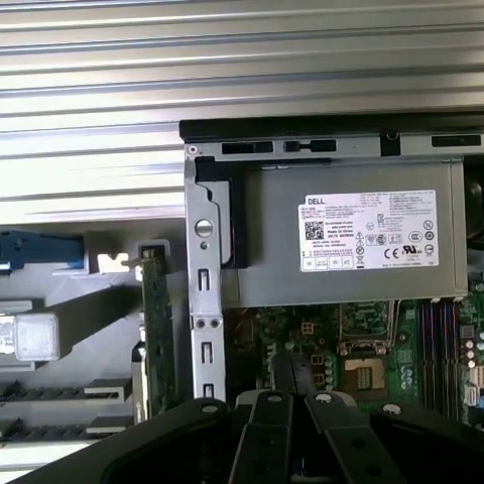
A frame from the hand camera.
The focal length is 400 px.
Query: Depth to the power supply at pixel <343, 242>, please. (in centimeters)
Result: 22.1cm
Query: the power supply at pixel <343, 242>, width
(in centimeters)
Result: 7.7cm
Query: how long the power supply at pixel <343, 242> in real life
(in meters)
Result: 0.122m
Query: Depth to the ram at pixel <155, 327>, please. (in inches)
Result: 12.4in
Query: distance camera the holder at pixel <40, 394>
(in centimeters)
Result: 36.2cm
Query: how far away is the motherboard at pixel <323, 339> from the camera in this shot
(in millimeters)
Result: 363mm
